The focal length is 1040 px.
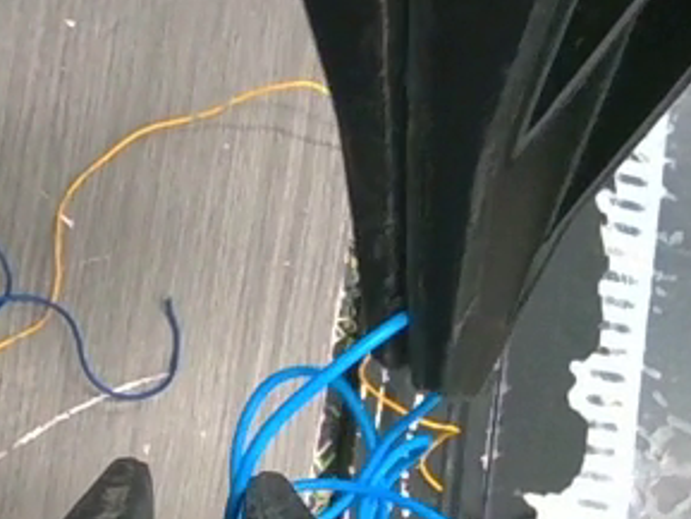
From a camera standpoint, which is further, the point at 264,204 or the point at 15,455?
the point at 264,204

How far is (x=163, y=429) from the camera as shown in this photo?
1.289ft

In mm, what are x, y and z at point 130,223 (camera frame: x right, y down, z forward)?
(-85, -14, 402)

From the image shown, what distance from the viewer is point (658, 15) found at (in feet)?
0.472

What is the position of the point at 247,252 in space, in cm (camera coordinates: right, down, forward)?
(-4.0, -0.3, 41.7)

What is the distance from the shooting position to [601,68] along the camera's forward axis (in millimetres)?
142

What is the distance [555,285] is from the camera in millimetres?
458

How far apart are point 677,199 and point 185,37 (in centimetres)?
23.0

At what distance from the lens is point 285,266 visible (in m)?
0.421

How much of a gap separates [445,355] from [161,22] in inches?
12.48

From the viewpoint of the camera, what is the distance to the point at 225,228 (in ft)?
1.362

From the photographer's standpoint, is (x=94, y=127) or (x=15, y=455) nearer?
(x=15, y=455)

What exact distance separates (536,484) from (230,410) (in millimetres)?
135

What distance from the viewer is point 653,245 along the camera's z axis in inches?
18.85

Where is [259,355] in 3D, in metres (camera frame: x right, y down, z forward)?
(-0.035, 0.038, 0.412)

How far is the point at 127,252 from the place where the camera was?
1.311 ft

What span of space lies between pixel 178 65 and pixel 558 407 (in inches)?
8.39

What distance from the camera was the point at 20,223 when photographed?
387 mm

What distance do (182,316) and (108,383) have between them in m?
0.039

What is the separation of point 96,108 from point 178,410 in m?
0.123
